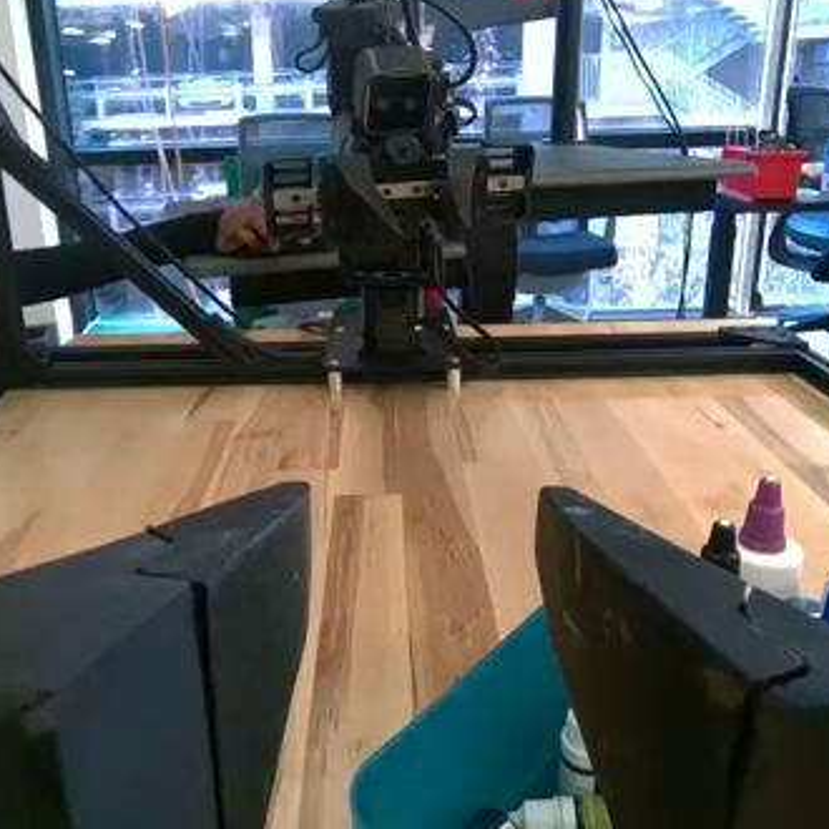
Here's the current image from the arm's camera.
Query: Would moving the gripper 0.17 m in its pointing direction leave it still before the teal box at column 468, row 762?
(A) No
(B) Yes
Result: (A) No
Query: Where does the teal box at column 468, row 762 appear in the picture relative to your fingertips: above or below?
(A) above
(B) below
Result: (B) below
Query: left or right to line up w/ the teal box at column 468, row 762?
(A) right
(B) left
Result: (A) right
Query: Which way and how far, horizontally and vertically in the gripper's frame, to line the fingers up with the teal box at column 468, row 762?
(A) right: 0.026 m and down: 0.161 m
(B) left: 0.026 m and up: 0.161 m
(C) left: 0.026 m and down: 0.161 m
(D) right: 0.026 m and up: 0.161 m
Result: (A) right: 0.026 m and down: 0.161 m
